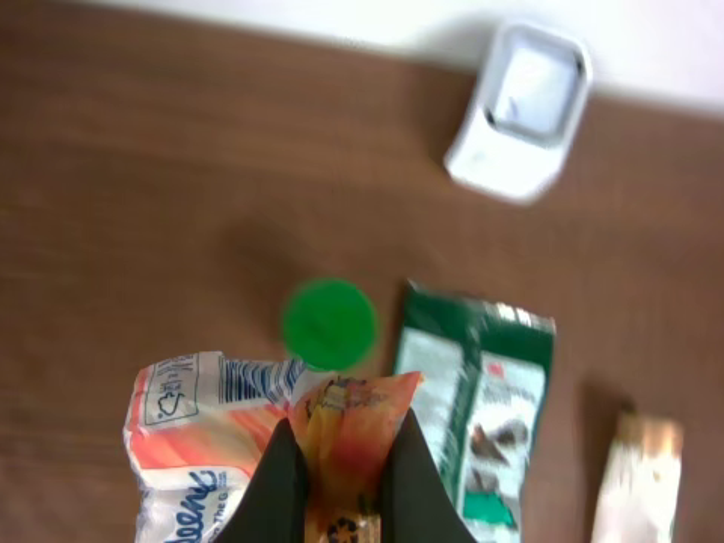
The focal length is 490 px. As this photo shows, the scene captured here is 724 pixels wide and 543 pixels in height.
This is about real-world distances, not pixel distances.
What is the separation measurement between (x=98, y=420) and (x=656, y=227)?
54.9 centimetres

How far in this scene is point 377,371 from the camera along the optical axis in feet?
1.387

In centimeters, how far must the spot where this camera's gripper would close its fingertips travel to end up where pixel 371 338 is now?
24.9

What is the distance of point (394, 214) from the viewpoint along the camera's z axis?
46.2 centimetres

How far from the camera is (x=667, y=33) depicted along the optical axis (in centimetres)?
46.3

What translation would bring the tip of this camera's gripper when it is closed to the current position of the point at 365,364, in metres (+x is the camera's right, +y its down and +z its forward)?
(0.009, 0.046, 0.327)

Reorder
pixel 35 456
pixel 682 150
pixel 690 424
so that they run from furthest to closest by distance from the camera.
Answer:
pixel 682 150 → pixel 690 424 → pixel 35 456

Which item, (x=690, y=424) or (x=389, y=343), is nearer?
(x=389, y=343)

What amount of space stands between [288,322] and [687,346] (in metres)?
0.391

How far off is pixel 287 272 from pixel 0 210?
0.821 feet

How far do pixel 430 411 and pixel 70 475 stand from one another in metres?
0.286

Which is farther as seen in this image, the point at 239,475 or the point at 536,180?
the point at 536,180

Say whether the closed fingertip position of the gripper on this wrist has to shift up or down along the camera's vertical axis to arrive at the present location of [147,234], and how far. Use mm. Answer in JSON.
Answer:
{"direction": "up", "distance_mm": 66}

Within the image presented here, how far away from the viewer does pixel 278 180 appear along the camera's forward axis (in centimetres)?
44.9

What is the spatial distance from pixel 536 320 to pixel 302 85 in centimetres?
31.4

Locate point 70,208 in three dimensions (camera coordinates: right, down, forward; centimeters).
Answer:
(-25.3, -5.4, 40.8)

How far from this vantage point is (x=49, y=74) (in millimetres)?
434

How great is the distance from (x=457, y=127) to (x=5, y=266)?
0.431 metres

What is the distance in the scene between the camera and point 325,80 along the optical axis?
483mm

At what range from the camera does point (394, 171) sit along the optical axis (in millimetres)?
473

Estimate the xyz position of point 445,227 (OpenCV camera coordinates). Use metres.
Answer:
(0.078, -0.042, 0.468)

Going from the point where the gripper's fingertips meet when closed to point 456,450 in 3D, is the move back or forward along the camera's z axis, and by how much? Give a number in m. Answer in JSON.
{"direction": "forward", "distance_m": 0.306}

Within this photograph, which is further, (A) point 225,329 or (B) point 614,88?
(B) point 614,88

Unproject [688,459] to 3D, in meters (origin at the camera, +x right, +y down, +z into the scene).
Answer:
(0.293, 0.169, 0.455)

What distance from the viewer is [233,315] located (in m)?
0.412

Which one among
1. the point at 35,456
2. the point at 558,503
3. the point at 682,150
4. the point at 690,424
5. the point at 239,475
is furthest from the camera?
the point at 682,150

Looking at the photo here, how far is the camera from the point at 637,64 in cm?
50.4
